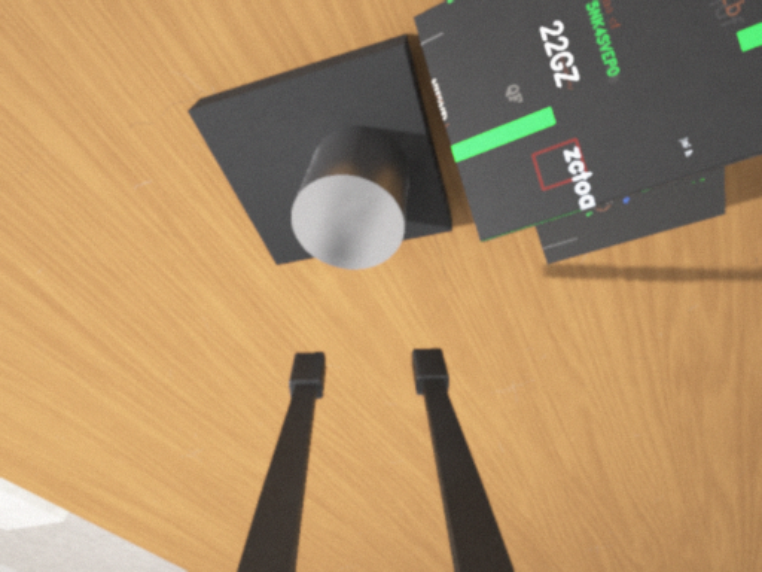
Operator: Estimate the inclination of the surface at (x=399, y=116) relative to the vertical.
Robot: 90 deg
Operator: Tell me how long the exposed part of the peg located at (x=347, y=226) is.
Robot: 1.5 inches
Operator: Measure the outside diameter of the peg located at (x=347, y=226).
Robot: 1.6 inches
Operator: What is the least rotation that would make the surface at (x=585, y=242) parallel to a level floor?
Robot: 0 deg
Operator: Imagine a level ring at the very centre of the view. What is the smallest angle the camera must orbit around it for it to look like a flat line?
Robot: 47 deg
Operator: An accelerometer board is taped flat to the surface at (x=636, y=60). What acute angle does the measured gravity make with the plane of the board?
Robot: 50 deg
